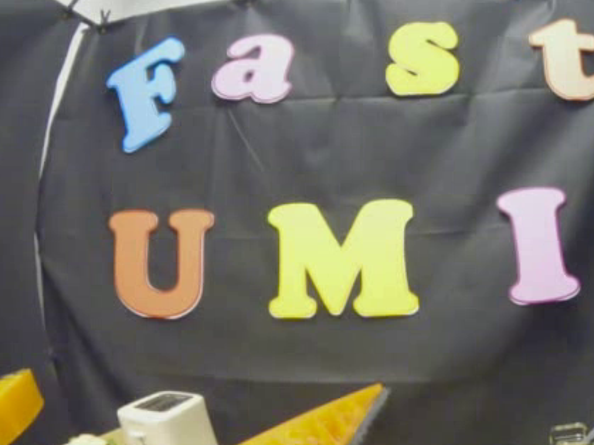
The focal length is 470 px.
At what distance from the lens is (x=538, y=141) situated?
101.8 centimetres

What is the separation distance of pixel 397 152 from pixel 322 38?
49.0 cm

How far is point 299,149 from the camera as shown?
4.011 feet

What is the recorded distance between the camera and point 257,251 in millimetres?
1168

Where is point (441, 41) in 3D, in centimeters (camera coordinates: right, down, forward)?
(38.3, -60.7, 119.3)

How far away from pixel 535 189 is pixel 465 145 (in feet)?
0.748

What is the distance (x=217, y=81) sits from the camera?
1.331 meters

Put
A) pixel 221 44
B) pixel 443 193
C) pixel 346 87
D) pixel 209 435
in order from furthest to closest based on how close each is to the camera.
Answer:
pixel 221 44, pixel 346 87, pixel 443 193, pixel 209 435

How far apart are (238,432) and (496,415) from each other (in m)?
0.672

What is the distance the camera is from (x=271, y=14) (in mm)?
1374

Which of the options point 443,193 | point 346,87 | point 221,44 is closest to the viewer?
point 443,193

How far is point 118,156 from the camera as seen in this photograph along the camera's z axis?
1.355m

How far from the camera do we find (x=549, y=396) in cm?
87.3

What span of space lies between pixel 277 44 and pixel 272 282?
2.581 feet

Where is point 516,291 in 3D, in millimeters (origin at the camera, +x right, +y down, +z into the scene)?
(493, 185, 937)

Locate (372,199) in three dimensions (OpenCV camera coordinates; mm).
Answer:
(190, -67, 1139)

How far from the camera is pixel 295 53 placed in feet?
4.250

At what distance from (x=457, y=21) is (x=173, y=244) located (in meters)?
1.094

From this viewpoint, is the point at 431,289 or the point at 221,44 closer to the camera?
the point at 431,289

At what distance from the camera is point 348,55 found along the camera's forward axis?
1257mm

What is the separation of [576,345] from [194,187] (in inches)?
42.67

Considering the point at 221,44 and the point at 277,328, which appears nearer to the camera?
the point at 277,328

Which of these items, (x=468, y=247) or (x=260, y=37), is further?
(x=260, y=37)
